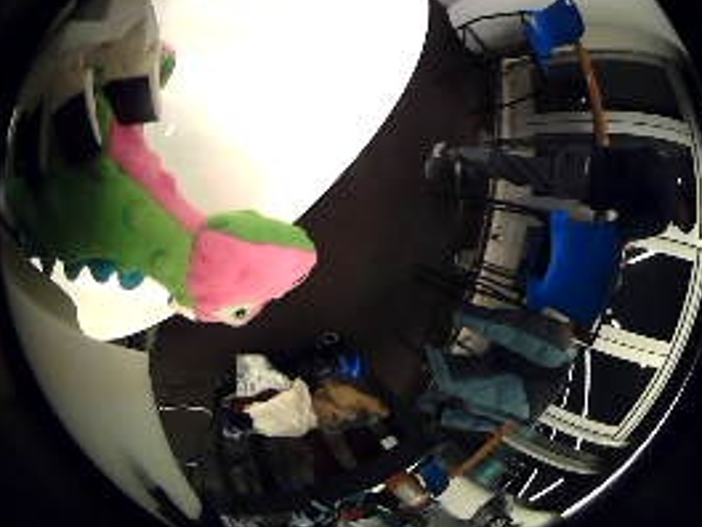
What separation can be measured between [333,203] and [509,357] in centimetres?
117.4

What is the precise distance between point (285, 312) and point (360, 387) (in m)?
0.516

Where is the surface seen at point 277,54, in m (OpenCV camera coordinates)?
(-0.071, -0.180, 0.106)

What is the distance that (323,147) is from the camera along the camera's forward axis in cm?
15.9

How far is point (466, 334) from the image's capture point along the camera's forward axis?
203.0 cm

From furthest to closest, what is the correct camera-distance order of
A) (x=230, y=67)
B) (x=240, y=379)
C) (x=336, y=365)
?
(x=336, y=365), (x=240, y=379), (x=230, y=67)

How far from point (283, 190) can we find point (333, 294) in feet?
3.321

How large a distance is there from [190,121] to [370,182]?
3.311 ft

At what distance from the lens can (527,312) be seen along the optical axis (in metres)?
0.741

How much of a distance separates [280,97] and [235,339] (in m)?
1.121

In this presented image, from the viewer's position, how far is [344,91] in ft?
0.477

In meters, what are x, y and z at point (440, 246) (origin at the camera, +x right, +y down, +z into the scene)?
(0.705, -0.115, 1.485)

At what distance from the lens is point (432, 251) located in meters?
1.450

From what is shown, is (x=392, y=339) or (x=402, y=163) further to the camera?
(x=392, y=339)

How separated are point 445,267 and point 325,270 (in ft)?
3.558

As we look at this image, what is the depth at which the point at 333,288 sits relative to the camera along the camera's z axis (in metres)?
1.129

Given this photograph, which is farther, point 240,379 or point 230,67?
point 240,379

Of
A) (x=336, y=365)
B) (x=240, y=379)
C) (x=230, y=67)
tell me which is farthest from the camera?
(x=336, y=365)

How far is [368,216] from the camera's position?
108.6cm

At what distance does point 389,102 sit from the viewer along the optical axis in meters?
0.168

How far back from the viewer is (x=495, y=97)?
128.6 centimetres

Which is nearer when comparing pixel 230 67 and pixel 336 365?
pixel 230 67

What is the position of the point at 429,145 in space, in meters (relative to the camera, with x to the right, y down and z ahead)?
(0.546, -0.790, 1.130)
